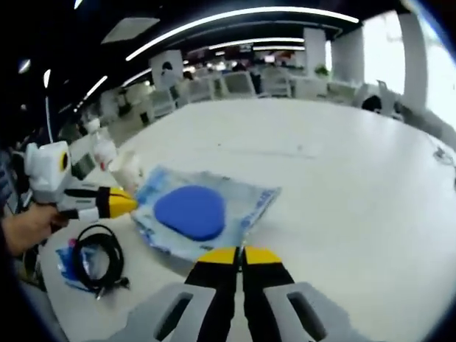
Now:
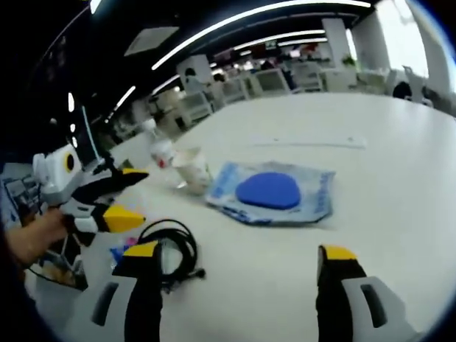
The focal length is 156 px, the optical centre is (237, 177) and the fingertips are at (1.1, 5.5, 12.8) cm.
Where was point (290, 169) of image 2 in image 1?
[222, 183]
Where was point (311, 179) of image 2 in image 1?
[244, 198]
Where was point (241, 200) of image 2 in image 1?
[156, 217]
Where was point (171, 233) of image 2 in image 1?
[102, 238]
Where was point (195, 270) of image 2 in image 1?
[120, 278]
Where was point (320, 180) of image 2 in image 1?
[259, 200]
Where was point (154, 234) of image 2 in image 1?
[88, 238]
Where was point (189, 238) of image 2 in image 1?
[117, 245]
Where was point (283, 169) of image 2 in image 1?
[214, 182]
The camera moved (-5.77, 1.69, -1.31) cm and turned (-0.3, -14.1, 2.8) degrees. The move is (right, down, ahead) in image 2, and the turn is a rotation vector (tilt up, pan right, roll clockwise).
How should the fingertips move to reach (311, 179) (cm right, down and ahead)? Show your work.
Same point in image 1: (244, 198)
Lens distortion: too large to triangulate
Estimated depth ≈ 23.7 cm
Right of the camera ≈ 12.2 cm
Down from the camera ≈ 0.4 cm
From the fingertips = (right, down, depth) − fingertips = (12.2, 0.4, 23.7) − (1.1, 5.5, 12.8) = (11.1, -5.1, 10.9) cm
Would closing now pinch that exact spot? no
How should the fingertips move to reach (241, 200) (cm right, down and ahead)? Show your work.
Same point in image 1: (156, 217)
Lens distortion: too large to triangulate
Estimated depth ≈ 25.5 cm
Right of the camera ≈ 0.8 cm
Down from the camera ≈ 3.9 cm
From the fingertips = (right, down, depth) − fingertips = (0.8, 3.9, 25.5) − (1.1, 5.5, 12.8) = (-0.3, -1.6, 12.7) cm
Would closing now pinch that exact spot? no
